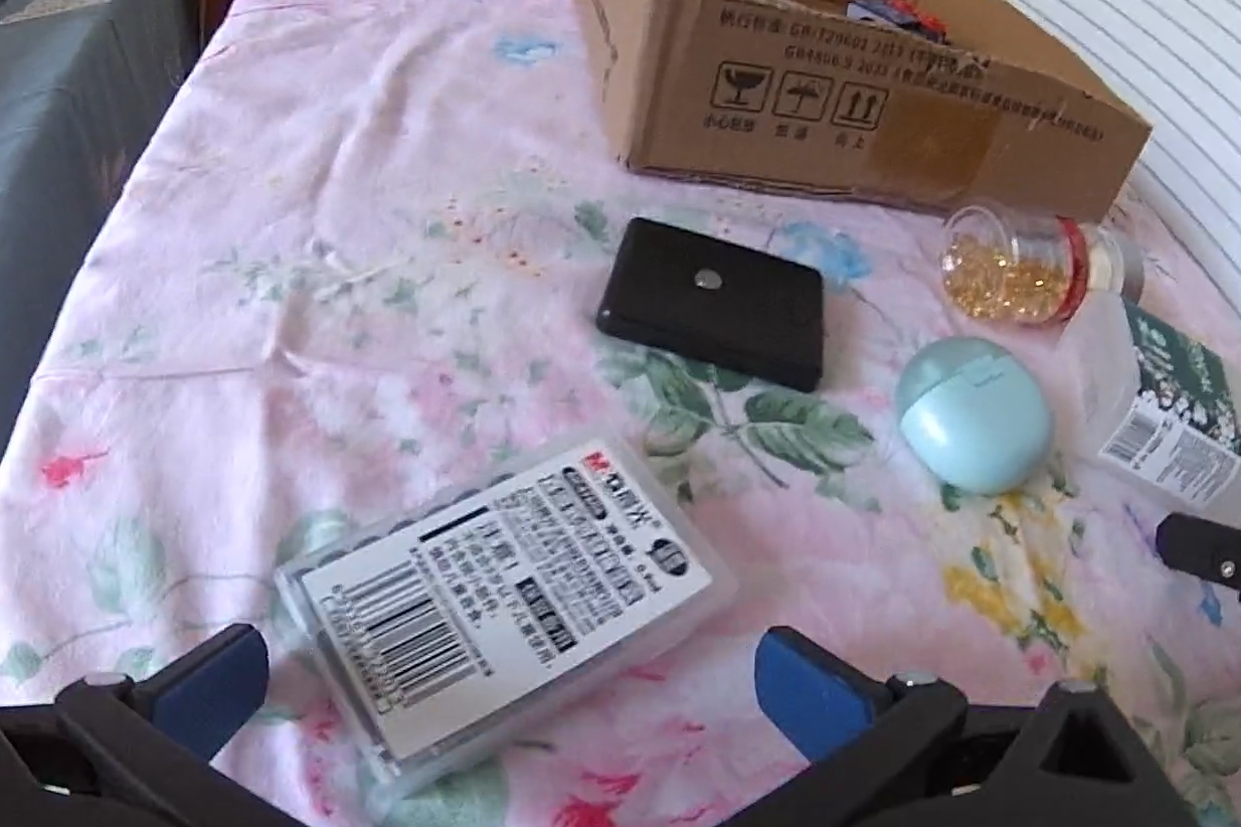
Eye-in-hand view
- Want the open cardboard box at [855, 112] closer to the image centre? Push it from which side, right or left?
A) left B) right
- B) right
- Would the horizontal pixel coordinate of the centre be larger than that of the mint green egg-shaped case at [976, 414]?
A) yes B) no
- B) no
